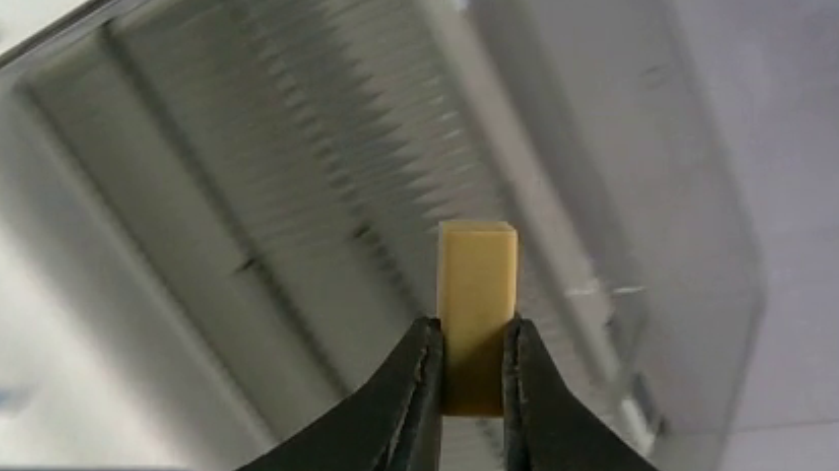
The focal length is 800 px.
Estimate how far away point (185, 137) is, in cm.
24.5
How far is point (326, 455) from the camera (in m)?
0.084
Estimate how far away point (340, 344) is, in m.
0.278
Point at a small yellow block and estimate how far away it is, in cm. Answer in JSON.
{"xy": [478, 248], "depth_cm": 13.6}
